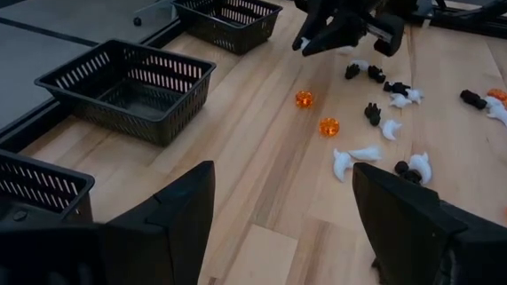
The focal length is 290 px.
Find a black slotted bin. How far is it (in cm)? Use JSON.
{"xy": [234, 31], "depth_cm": 42.2}
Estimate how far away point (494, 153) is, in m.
0.326
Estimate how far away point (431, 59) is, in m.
0.483
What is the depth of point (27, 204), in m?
0.248
